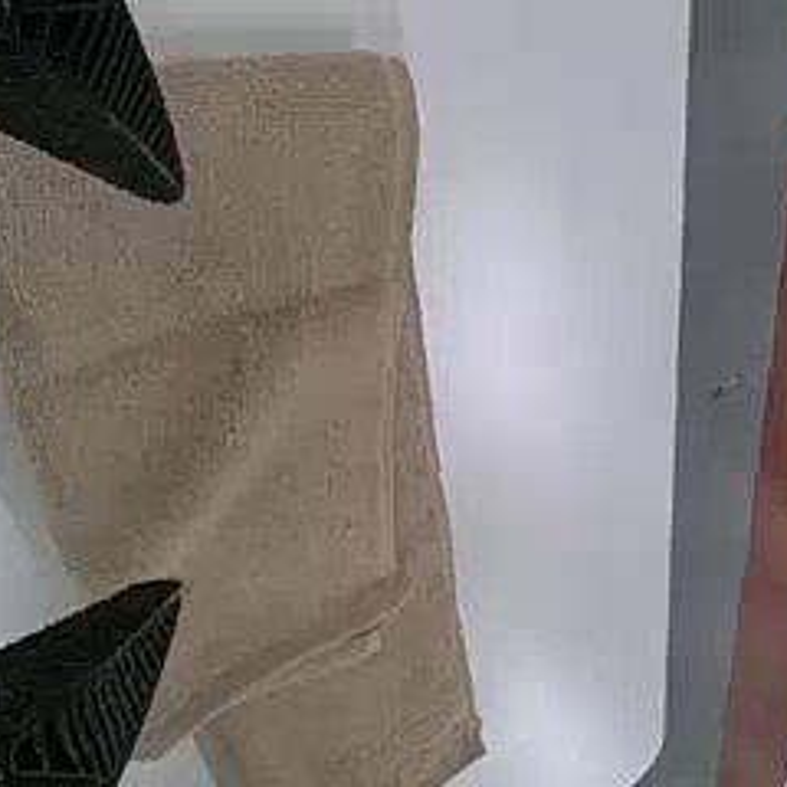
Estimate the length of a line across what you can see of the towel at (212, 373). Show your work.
True size ~ 16.6 cm
Edge pixels: (23, 433), (411, 312)
Apparent size = sqrt((411 - 23)**2 + (433 - 312)**2) = 406 px
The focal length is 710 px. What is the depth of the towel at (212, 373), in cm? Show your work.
Depth = focal length * true size / apparent size = 710 * 16.6 / 406 = 29.0 cm
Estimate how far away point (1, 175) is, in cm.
22.1
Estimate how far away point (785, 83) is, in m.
1.86
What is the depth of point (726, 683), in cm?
306.6
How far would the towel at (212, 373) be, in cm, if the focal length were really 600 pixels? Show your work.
Depth = focal length * true size / apparent size = 600 * 16.6 / 406 = 24.5 cm
